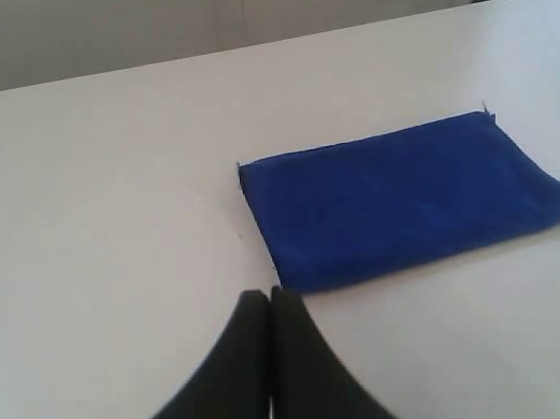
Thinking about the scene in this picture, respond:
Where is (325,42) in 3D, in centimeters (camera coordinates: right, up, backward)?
(6.5, 24.1, -75.9)

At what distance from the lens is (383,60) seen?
71.5 cm

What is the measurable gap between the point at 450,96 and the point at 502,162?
0.14 m

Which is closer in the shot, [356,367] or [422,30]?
[356,367]

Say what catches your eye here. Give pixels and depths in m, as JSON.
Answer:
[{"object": "blue towel", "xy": [403, 196], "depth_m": 0.513}]

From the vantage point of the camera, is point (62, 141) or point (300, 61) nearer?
point (62, 141)

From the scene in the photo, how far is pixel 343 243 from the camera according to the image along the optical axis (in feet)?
1.54

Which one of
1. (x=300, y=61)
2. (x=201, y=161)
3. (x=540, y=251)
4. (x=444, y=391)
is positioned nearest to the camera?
(x=444, y=391)

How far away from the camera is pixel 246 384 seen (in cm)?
8.0

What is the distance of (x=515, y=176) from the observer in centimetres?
52.9

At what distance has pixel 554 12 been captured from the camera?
0.81 meters

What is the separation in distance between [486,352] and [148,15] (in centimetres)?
77.4

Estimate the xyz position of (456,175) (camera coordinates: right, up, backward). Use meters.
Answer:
(0.175, 0.034, -0.533)

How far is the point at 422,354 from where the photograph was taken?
1.335ft

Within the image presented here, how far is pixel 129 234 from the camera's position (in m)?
0.50

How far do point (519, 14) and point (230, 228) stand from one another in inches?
23.44

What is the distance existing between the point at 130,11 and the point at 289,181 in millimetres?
546

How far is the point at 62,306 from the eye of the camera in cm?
44.0
